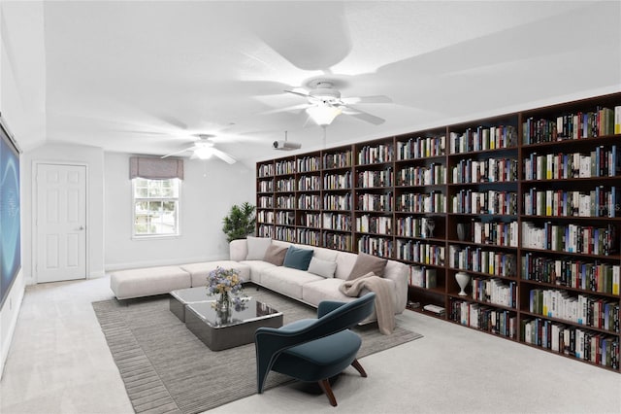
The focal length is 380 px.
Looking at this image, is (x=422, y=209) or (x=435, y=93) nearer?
(x=435, y=93)

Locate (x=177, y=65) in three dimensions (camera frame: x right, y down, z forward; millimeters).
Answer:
(-1098, -1162, 3086)

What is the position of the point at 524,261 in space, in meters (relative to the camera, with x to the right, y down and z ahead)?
(2.15, 0.55, 3.76)

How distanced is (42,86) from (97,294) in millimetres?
3331

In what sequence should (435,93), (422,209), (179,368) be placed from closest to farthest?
(179,368) → (435,93) → (422,209)

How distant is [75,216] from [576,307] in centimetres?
758

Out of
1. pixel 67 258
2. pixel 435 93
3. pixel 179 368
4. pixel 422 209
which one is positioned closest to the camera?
pixel 179 368

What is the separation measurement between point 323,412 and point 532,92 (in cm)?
340

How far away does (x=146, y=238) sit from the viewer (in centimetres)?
805

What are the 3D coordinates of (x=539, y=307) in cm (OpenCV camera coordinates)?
(224, 98, 366)

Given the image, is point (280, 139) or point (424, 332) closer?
point (424, 332)

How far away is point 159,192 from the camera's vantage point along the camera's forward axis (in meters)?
8.33

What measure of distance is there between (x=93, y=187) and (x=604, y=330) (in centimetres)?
781

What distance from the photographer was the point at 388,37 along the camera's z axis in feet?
8.30

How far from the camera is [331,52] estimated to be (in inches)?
109

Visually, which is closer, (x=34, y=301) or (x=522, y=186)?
(x=522, y=186)

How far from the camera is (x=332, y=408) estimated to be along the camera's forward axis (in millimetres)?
2568

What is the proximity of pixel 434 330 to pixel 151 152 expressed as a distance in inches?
253

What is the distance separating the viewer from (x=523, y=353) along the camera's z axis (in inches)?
138

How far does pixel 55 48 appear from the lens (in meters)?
2.71

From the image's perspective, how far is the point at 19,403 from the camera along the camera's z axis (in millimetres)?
2617

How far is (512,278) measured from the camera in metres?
3.82

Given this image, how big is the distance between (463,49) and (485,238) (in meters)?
2.16
